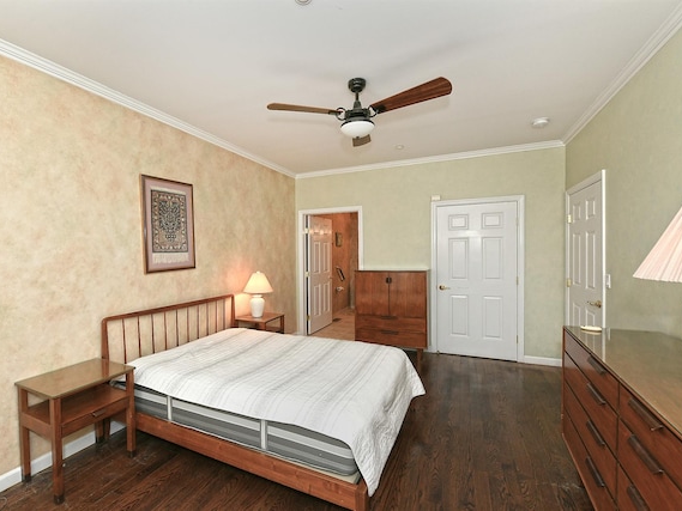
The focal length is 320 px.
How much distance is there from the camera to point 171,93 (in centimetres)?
251

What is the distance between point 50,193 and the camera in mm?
2128

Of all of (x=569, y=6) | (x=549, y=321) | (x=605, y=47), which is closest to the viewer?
(x=569, y=6)

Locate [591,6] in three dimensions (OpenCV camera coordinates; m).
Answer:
(1.26, -1.26, 1.68)

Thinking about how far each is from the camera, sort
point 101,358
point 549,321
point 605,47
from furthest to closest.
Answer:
point 549,321 > point 101,358 > point 605,47

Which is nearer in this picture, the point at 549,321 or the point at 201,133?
the point at 201,133

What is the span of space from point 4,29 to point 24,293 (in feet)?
5.00

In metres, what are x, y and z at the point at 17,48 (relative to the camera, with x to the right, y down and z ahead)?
(-1.96, -1.25, 1.92)

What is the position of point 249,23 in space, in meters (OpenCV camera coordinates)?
(-0.49, -1.24, 1.72)

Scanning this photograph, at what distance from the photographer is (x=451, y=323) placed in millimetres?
4308

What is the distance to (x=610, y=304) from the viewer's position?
256 cm

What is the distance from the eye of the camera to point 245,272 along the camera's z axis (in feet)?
13.1

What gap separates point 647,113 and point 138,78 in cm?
338

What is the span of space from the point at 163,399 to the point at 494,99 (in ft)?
11.1

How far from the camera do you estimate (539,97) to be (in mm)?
2668

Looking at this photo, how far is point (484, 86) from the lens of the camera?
247cm

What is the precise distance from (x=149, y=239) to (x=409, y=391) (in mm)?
2502

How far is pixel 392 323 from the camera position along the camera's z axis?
410cm

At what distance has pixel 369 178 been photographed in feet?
15.4

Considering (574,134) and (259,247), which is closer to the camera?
(574,134)

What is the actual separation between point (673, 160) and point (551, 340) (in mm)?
2635

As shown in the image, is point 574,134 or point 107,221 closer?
point 107,221

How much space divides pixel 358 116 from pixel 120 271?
2187 millimetres
